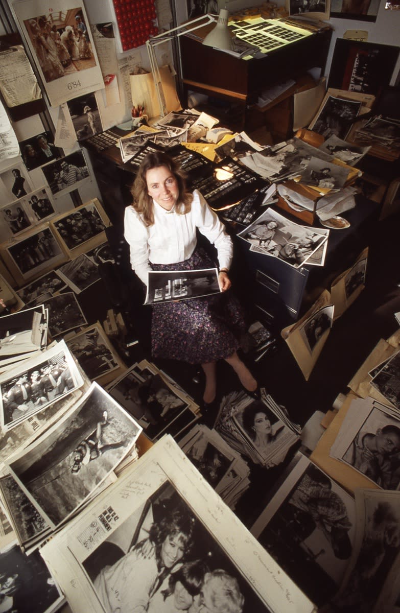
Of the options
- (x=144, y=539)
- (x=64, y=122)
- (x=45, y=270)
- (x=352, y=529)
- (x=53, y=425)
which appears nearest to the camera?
(x=144, y=539)

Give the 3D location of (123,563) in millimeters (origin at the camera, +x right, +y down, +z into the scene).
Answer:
(-164, 554, 788)

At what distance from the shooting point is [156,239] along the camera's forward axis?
70.9 inches

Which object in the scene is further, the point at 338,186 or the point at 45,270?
the point at 45,270

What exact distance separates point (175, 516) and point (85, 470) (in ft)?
0.83

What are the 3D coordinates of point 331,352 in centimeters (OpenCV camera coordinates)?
(79, 28, 219)

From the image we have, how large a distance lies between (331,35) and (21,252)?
276 cm

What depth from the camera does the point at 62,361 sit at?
3.62ft

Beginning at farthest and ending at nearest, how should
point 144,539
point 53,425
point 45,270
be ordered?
point 45,270
point 53,425
point 144,539

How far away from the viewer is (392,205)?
9.46ft

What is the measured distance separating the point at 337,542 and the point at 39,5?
2.65 m

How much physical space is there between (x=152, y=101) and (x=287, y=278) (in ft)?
5.03

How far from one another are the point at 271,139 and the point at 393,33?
1.02 meters

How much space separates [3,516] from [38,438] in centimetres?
22

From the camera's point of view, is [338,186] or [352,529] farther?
[338,186]

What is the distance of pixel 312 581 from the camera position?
4.12ft

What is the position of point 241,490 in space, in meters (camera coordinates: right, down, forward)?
(0.19, 0.85, 1.68)

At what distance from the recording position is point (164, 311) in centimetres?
182

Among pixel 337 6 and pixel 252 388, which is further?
pixel 337 6

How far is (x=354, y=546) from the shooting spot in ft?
3.92

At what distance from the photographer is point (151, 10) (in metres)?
2.17

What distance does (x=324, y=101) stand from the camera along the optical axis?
276cm

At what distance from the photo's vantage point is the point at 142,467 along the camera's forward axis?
891mm
